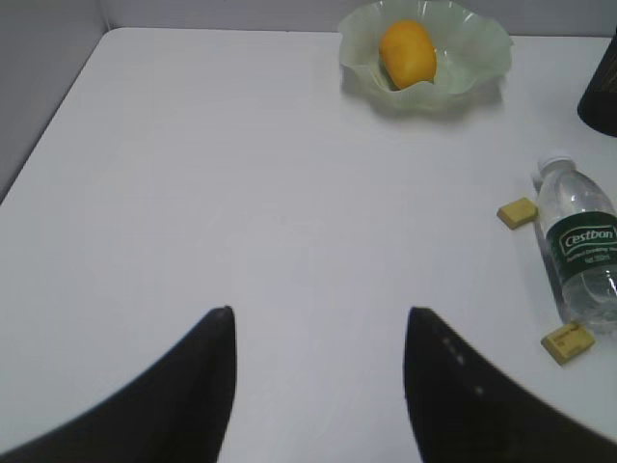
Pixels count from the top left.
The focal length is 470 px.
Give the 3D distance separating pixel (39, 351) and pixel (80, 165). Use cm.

20.8 centimeters

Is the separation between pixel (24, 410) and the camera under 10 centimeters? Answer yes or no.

no

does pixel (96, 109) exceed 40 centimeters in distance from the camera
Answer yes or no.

yes

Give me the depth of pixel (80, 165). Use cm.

49.7 centimeters

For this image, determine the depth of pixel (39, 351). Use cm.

36.3 centimeters

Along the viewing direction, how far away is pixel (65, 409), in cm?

33.5 centimeters

